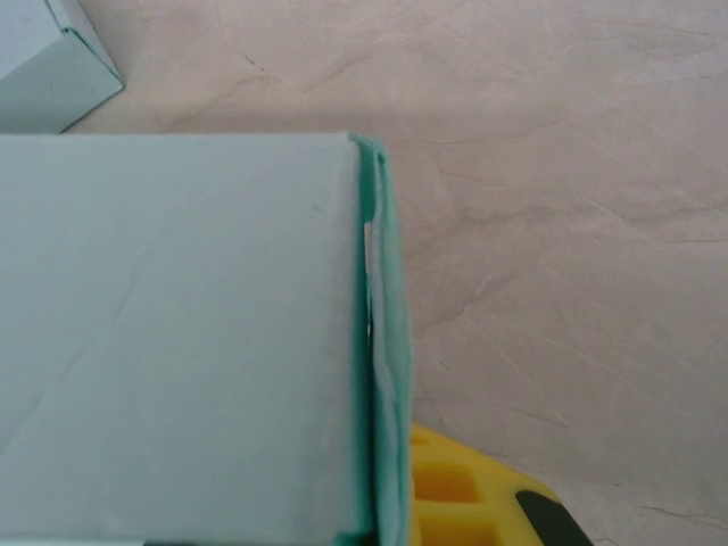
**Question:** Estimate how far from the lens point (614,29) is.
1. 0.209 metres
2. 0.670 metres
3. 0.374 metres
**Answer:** 1

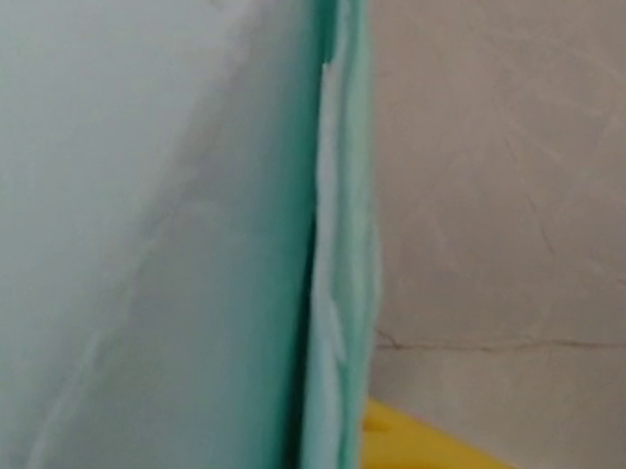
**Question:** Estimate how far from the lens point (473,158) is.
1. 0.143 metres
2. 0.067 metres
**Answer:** 1

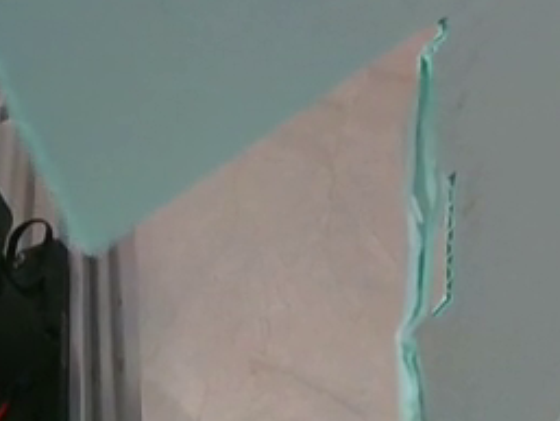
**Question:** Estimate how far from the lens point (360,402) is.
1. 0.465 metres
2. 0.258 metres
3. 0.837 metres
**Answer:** 1

